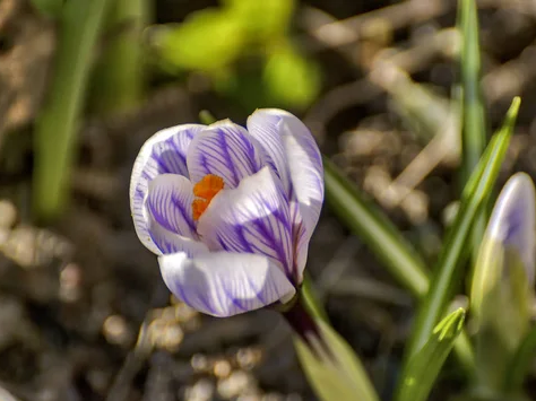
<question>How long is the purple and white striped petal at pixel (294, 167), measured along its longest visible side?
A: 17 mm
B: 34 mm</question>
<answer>B</answer>
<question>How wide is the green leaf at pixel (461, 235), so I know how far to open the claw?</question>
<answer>5 mm</answer>
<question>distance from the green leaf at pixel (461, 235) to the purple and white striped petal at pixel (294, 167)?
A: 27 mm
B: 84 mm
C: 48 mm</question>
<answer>C</answer>
